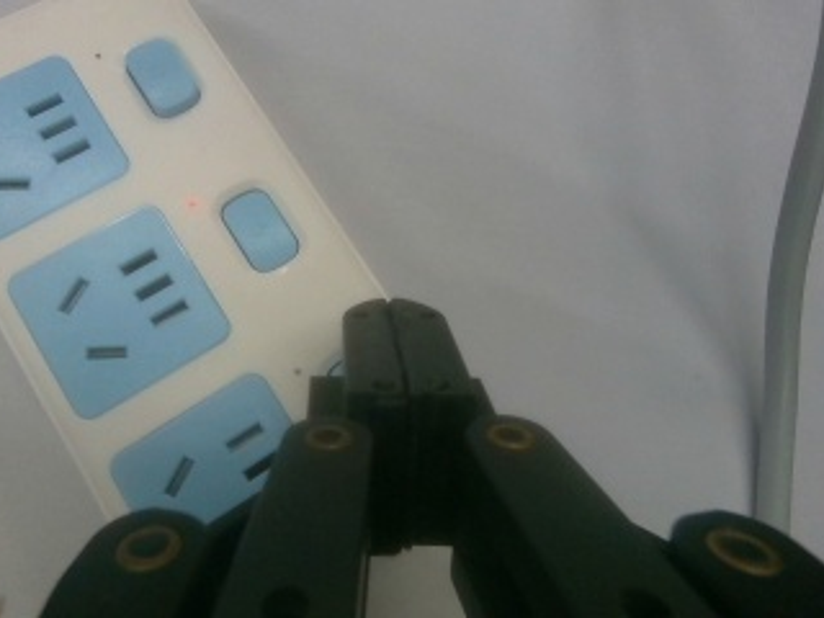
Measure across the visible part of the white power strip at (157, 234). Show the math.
Physical size ~ 6.8 cm
Edges: (0, 324), (291, 158)
Size in the image = sqrt((291 - 0)**2 + (324 - 158)**2) = 335 px
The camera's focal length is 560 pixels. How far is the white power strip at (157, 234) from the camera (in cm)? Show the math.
Distance = focal length * physical size / size in the image = 560 * 6.8 / 335 = 11.4 cm
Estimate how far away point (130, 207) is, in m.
0.12
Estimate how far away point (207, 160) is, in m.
0.12
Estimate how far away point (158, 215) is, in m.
0.12
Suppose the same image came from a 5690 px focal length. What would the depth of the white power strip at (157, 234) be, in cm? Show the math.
Distance = focal length * physical size / size in the image = 5690 * 6.8 / 335 = 115.5 cm
